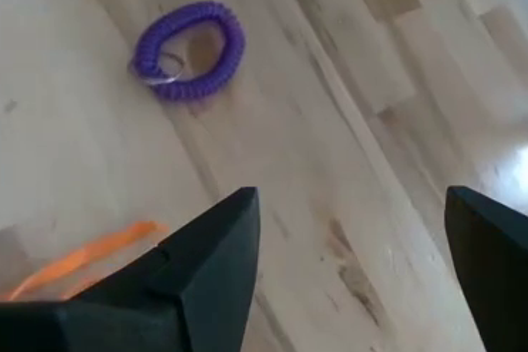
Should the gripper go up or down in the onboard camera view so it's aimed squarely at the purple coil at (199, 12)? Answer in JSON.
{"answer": "up"}
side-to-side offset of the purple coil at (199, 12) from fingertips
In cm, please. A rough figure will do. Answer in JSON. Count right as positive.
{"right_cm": -7}
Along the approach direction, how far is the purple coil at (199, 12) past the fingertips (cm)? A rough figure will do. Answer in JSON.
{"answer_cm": 13}
